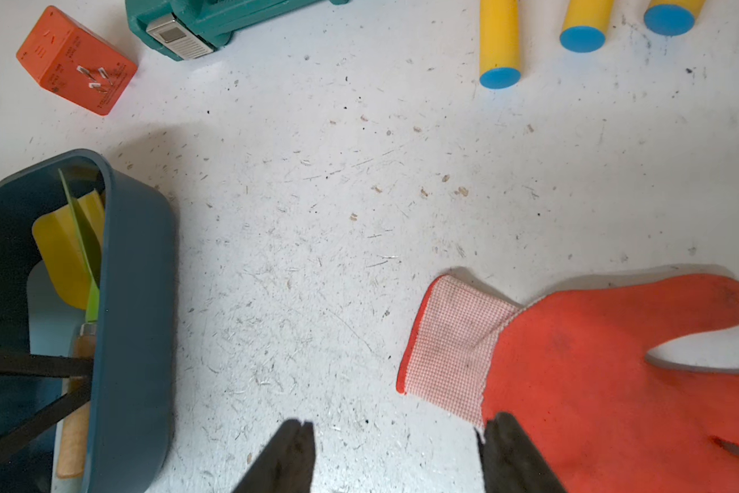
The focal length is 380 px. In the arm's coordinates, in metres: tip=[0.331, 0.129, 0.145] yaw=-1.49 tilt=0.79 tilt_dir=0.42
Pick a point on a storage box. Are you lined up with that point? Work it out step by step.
Storage box: pixel (136, 333)
Spot straight below the gripper: (465, 385)
Error right in the picture ≈ -0.220 m
Error up in the picture ≈ 0.025 m
Picture right, in the arm's axes = (cos(yaw), sin(yaw)) = (cos(-1.49), sin(-1.49)) = (0.081, -0.997)
Picture up, in the arm's axes = (-sin(yaw), cos(yaw)) = (0.997, 0.081)
Move = error right * picture right + error up * picture up = -0.220 * (0.081, -0.997) + 0.025 * (0.997, 0.081) = (0.007, 0.221) m
Goal = tip + move = (0.331, 0.129) + (0.007, 0.221) = (0.338, 0.350) m
Distance to move = sqrt(0.007^2 + 0.221^2) = 0.221 m
Lined up (within 0.02 m)? 0.221 >= 0.02, so no
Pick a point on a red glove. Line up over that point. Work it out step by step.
Red glove: pixel (630, 409)
Spot straight below the gripper: (465, 385)
Error right in the picture ≈ 0.078 m
Error up in the picture ≈ -0.005 m
Picture right, in the arm's axes = (cos(yaw), sin(yaw)) = (cos(-1.49), sin(-1.49)) = (0.081, -0.997)
Picture up, in the arm's axes = (-sin(yaw), cos(yaw)) = (0.997, 0.081)
Move = error right * picture right + error up * picture up = 0.078 * (0.081, -0.997) + (-0.005) * (0.997, 0.081) = (0.001, -0.078) m
Goal = tip + move = (0.331, 0.129) + (0.001, -0.078) = (0.332, 0.051) m
Distance to move = sqrt(0.001^2 + (-0.078)^2) = 0.078 m
Lined up to begin with (within 0.02 m)? 0.078 >= 0.02, so no
